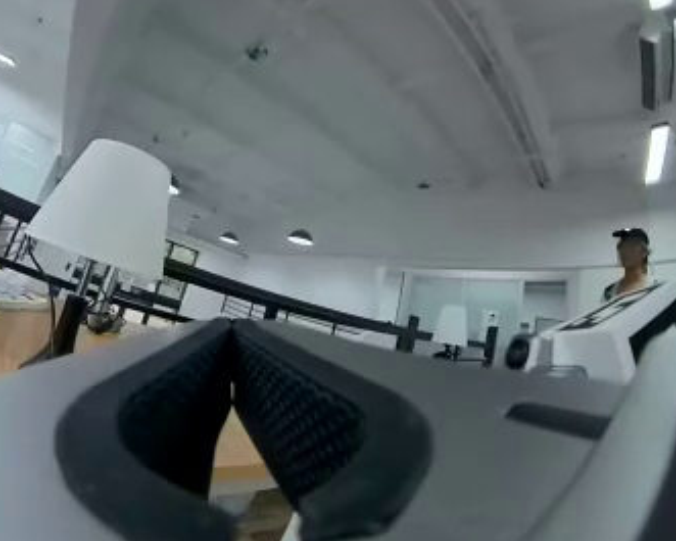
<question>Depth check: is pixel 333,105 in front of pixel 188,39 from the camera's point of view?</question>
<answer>No</answer>
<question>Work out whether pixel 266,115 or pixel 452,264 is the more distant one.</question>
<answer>pixel 452,264</answer>
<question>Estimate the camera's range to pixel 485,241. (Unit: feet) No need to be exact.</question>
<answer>The depth is 18 ft.</answer>
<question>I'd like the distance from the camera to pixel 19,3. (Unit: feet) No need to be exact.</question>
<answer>I'd say 5 ft.</answer>
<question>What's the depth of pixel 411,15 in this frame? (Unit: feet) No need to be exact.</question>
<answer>Roughly 7 ft from the viewpoint.</answer>
